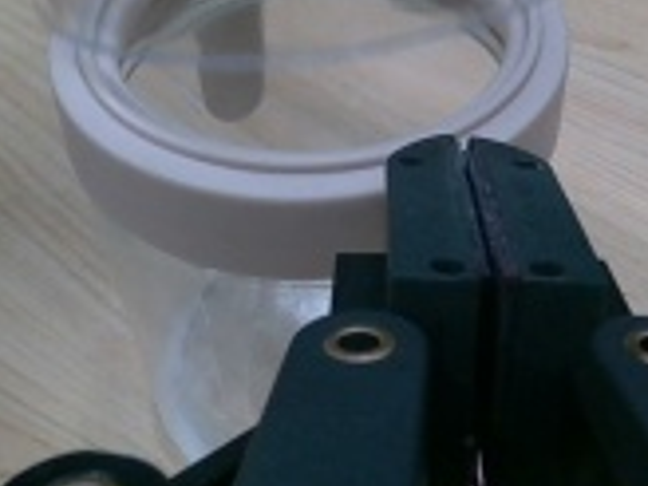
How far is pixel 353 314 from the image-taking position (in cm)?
7.7

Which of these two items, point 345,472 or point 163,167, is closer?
point 345,472

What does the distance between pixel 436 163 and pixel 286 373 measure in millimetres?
37

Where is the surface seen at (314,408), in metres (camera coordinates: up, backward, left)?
(-0.012, -0.065, 0.001)

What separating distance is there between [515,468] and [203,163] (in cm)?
5.3

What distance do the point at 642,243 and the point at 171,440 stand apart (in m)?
0.127

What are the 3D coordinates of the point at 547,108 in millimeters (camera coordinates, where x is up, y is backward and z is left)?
(18, -110, -29)

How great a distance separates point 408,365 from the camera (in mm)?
70

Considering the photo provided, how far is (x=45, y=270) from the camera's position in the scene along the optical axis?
224mm

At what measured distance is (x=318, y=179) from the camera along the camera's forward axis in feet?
0.309

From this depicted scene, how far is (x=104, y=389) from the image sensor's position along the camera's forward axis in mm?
199

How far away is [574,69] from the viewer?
0.889 ft

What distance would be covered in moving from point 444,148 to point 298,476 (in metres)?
0.051

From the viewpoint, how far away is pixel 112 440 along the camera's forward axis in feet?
0.626

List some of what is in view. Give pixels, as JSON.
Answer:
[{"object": "jar", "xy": [306, 81]}]

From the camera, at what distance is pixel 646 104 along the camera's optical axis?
257 mm
